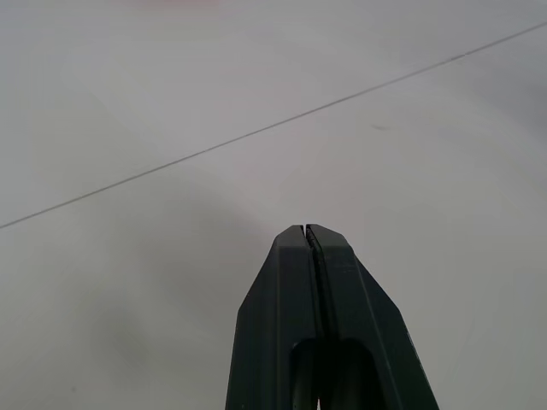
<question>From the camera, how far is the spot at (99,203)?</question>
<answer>approx. 173 millimetres</answer>
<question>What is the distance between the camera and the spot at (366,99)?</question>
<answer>approx. 247 millimetres</answer>
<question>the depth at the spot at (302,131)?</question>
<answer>approx. 221 millimetres</answer>
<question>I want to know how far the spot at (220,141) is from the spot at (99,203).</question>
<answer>approx. 77 millimetres</answer>
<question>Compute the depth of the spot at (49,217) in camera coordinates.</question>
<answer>approx. 166 millimetres</answer>
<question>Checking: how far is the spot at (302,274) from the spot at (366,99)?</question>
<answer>approx. 211 millimetres</answer>
